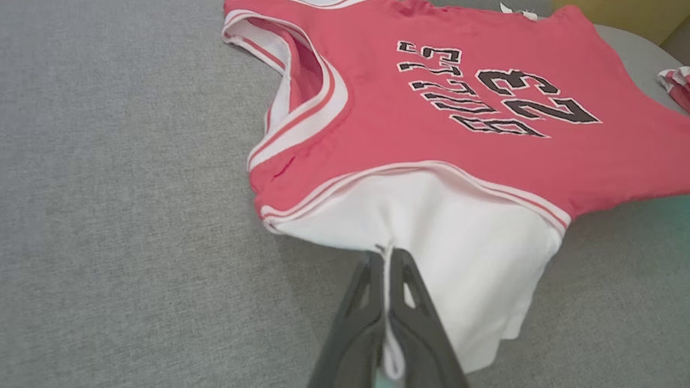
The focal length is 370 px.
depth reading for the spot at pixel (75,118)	23.0 cm
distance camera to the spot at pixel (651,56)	51.7 cm
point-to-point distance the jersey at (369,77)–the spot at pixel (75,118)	18.6 cm
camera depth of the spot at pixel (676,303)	23.9 cm
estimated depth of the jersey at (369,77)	28.4 cm
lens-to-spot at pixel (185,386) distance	15.8 cm
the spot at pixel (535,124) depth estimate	27.6 cm
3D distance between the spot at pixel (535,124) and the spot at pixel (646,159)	8.2 cm
